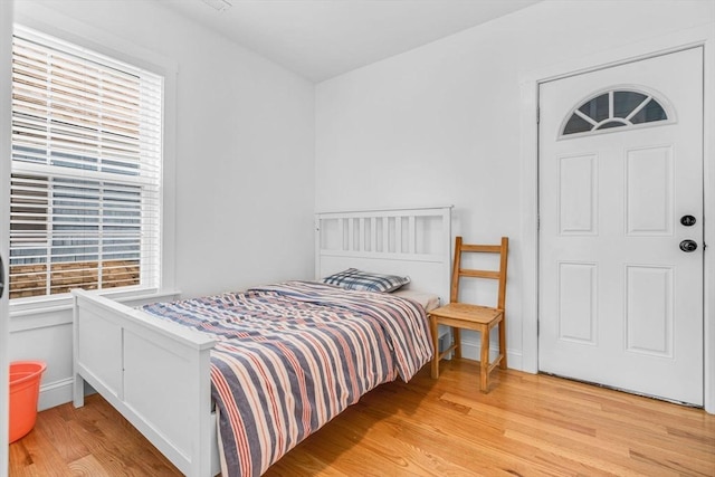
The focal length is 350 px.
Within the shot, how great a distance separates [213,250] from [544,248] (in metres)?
2.49

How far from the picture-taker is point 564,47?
233 centimetres

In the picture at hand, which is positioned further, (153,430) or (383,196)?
(383,196)

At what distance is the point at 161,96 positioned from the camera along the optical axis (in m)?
2.42

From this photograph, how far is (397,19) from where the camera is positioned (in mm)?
2600

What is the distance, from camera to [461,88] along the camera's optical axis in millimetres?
2754

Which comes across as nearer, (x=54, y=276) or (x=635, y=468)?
(x=635, y=468)

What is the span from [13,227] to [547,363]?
11.0 ft

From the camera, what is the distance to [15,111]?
186 cm

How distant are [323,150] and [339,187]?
456 mm

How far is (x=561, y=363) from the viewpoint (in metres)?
2.38

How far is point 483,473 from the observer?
1.45 metres

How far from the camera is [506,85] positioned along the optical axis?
101 inches

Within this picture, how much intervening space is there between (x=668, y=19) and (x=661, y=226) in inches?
47.2

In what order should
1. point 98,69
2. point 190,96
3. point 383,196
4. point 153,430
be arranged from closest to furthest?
point 153,430
point 98,69
point 190,96
point 383,196

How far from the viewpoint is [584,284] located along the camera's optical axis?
7.56ft

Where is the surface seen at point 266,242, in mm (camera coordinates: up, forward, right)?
(-41, 3178, -836)

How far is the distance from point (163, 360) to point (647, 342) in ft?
8.59

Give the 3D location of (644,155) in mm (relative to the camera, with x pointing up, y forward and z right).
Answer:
(503, 2105, 1743)

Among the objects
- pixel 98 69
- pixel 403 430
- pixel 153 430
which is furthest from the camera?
pixel 98 69

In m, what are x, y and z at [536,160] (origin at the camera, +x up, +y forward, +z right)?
(0.55, 2.45, 1.27)

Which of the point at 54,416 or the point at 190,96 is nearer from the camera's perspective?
the point at 54,416

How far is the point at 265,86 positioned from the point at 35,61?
1.60m
